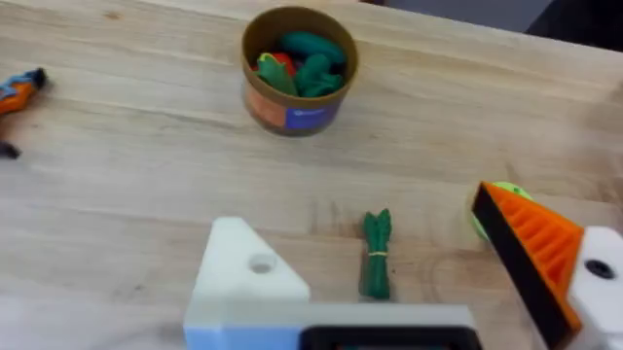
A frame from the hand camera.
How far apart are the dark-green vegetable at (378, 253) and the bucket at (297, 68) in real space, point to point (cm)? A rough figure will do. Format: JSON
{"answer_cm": 25}
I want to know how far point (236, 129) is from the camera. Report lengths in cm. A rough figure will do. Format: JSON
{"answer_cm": 46}
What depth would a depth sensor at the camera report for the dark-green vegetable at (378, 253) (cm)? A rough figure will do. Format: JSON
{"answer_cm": 40}
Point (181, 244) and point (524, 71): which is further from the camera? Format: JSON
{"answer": "point (524, 71)"}
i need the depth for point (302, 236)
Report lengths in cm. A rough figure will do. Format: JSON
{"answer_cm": 42}
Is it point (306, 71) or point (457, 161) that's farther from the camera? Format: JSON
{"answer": "point (457, 161)"}
